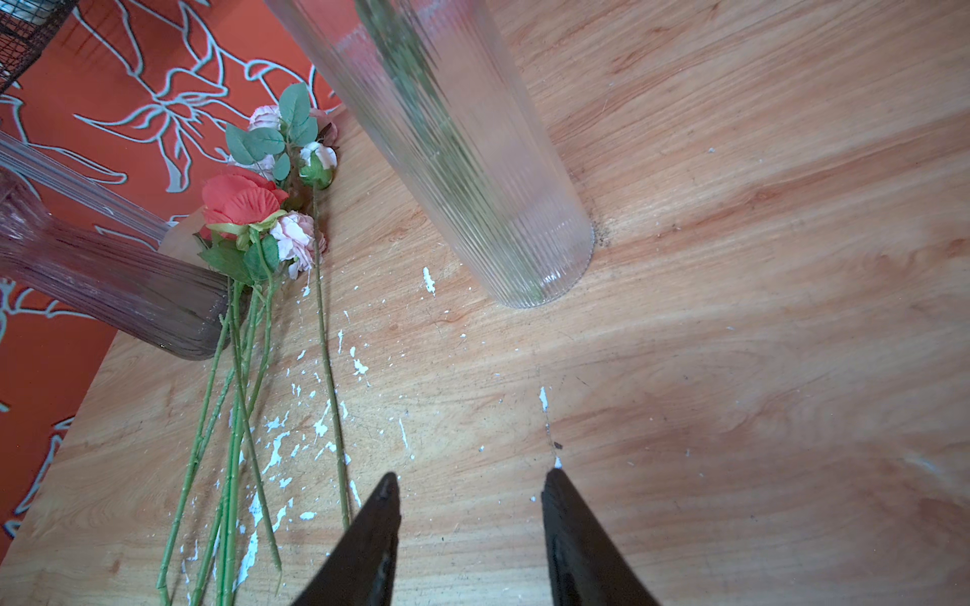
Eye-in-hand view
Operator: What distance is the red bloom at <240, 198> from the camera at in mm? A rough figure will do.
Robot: 355
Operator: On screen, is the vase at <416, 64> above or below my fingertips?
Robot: above
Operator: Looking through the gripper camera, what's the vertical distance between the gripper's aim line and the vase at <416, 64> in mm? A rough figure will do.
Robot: 102 up
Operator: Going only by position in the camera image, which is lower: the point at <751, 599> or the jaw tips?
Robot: the point at <751, 599>
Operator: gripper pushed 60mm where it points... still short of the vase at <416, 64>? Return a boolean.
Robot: true
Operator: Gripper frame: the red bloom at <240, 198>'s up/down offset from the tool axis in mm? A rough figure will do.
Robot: 10 up
